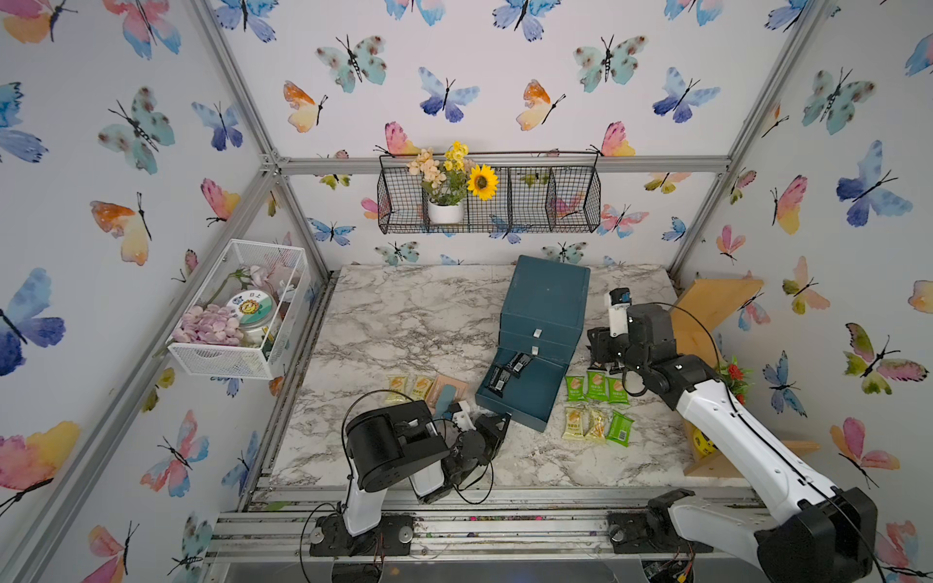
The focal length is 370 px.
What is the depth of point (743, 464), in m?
0.466
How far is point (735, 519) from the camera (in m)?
0.525
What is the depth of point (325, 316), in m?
1.134
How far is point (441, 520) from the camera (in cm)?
78.2
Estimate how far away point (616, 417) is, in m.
0.907
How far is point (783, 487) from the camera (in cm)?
42.0
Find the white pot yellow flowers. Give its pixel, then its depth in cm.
(450, 176), 86.9 cm
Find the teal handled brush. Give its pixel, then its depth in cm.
(446, 398), 93.4 cm
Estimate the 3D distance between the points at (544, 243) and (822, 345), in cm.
72.6
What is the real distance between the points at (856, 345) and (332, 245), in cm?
128.4
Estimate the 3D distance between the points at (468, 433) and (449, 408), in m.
0.158
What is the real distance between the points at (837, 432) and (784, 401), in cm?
13.2
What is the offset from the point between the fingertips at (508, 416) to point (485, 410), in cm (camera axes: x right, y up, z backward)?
-5.6, 0.3, -3.8
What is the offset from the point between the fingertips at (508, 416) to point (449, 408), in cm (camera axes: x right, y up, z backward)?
-14.0, 2.5, 2.4
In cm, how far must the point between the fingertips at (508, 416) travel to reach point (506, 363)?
15.0
